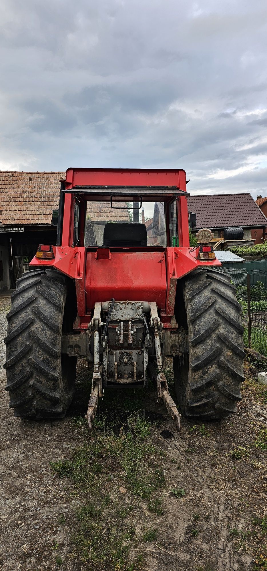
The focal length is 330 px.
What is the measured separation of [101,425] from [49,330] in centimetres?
103

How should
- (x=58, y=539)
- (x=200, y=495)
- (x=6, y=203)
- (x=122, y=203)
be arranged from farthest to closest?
(x=6, y=203) > (x=122, y=203) > (x=200, y=495) > (x=58, y=539)

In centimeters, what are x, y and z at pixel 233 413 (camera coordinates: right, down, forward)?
(89, 114, 295)

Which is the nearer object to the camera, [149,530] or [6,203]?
[149,530]

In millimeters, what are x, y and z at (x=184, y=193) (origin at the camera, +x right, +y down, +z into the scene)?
(506, -910, 3262)

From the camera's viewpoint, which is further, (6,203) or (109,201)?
(6,203)

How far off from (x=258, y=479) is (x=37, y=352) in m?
1.96

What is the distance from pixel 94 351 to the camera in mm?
2904

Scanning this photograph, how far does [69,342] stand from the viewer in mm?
3252

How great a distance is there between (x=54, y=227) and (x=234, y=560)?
1413 cm

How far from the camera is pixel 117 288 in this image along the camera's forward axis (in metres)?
3.21

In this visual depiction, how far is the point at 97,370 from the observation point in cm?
281

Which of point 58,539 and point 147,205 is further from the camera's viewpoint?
point 147,205

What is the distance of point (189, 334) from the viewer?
284 centimetres

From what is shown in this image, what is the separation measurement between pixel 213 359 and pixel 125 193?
1.78 m

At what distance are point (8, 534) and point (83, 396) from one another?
6.55ft

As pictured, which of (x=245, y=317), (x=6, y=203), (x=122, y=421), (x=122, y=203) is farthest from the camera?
(x=6, y=203)

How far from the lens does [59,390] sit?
2.88 metres

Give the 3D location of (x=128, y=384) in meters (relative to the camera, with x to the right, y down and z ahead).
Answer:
(-0.04, 0.93, 3.09)

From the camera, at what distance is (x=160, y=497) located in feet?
7.30

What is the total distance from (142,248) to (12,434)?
2.18 m

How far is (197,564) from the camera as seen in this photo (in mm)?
1734

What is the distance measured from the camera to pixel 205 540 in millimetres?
1886
